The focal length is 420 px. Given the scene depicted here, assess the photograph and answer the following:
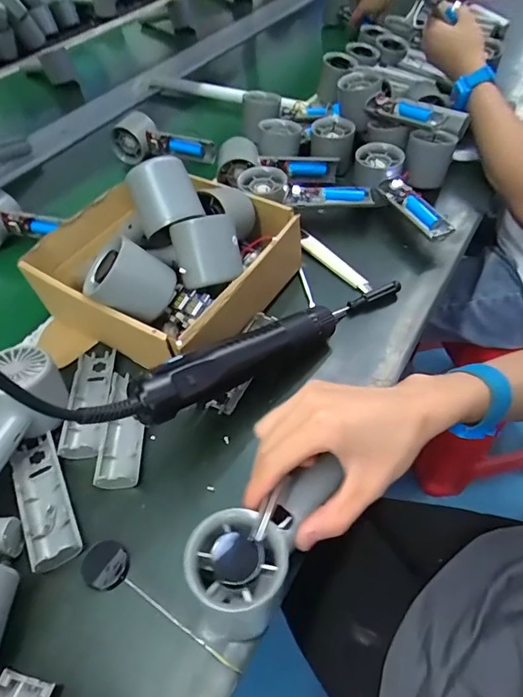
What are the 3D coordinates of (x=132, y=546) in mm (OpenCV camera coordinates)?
(-93, 143, 306)

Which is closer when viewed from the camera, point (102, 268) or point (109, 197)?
point (102, 268)

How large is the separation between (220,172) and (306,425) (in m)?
0.414

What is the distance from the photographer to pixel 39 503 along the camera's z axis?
0.321m

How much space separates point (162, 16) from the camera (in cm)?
103.7

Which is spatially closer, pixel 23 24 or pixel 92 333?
pixel 92 333

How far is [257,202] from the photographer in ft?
1.422

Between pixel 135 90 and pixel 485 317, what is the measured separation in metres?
0.744

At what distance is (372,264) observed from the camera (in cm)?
51.2

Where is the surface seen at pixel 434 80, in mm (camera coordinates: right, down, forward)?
(269, -415, 658)

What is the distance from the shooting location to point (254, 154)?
537 mm

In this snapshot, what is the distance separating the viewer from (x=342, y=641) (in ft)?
1.224

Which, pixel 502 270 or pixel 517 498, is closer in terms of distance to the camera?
pixel 502 270

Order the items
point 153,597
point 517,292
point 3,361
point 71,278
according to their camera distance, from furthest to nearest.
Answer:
point 517,292 → point 71,278 → point 3,361 → point 153,597

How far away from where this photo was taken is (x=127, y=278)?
343mm

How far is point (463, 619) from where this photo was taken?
35.2cm

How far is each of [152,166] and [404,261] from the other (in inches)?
11.67

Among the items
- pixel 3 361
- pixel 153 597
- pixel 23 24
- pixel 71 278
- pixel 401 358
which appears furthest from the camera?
pixel 23 24

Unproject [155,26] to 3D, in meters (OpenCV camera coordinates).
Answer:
(-0.266, -0.809, 1.064)

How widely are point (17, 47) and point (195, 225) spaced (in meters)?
0.983

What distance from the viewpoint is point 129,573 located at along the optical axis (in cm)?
29.4

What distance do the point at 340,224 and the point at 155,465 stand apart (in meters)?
0.345

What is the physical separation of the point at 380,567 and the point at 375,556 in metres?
0.011
